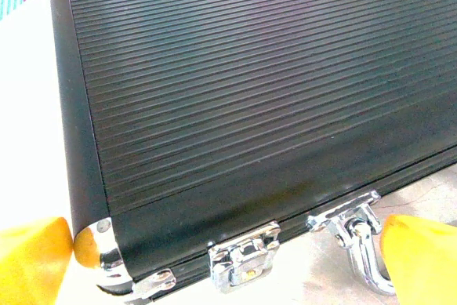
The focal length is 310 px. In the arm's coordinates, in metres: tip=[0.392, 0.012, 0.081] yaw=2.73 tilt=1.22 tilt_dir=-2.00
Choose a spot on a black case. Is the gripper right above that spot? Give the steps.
Black case: at (247, 85)
Going straight down, the gripper lands at: (224, 247)
Error right in the image ~ 0.010 m
Error up in the image ~ 0.062 m
Image right, in the arm's axes = (cos(yaw), sin(yaw)) = (cos(2.73), sin(2.73)) = (-0.916, 0.400)
Image up, in the arm's axes = (-sin(yaw), cos(yaw)) = (-0.400, -0.916)
Move = error right * image right + error up * image up = 0.010 * (-0.916, 0.400) + 0.062 * (-0.400, -0.916) = (-0.034, -0.053) m
Goal = tip + move = (0.392, 0.012) + (-0.034, -0.053) = (0.358, -0.041) m
Length of the move = sqrt((-0.034)**2 + (-0.053)**2) = 0.063 m
Lined up (within 0.02 m)? 0.063 >= 0.02, so no
